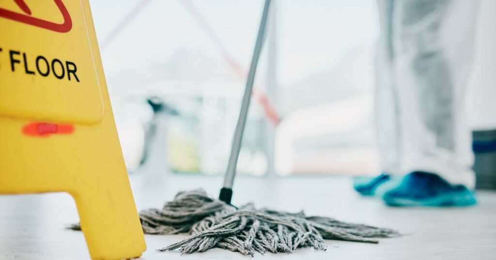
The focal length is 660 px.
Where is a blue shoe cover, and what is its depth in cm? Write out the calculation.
Location: (428, 192)
Edges: (385, 192), (472, 194)
Span in pixels = sqrt((472 - 385)**2 + (194 - 192)**2) = 87 px
True span ~ 26.0 cm
Distance = focal length * true span / span in pixels = 660 * 26.0 / 87 = 197.2 cm
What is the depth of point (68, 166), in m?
1.096
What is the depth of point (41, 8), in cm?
110.1
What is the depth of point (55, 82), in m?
1.097
